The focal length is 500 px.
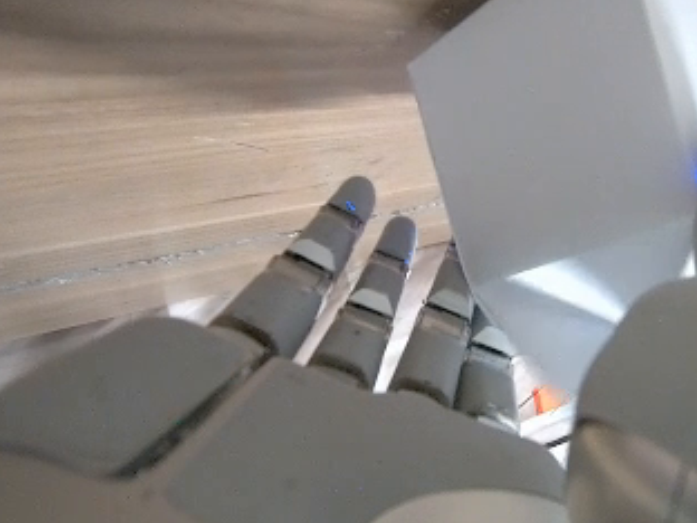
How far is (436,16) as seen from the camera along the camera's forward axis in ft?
0.54

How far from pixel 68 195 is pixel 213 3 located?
14.4cm

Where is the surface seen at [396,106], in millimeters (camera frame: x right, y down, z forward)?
(23, -65, 228)

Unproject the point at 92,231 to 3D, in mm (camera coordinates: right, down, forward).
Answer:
(-131, -15, 316)

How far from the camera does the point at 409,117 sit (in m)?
0.24

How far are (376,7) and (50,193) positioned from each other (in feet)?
0.55

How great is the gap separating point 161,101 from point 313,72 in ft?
0.16

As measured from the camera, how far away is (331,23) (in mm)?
160

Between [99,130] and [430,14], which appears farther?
[99,130]

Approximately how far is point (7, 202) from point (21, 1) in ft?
0.44

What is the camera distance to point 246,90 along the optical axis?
0.19 metres

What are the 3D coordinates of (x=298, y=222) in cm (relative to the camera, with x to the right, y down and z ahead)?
(-3.3, -2.8, 40.6)

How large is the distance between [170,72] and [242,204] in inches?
6.09

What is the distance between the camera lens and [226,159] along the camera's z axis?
254mm

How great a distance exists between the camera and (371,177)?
32.9 centimetres

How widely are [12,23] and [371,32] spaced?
8.9 cm

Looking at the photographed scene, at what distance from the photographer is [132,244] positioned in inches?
14.07

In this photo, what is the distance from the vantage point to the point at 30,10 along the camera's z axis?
139 millimetres

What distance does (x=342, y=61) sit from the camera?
0.602 feet
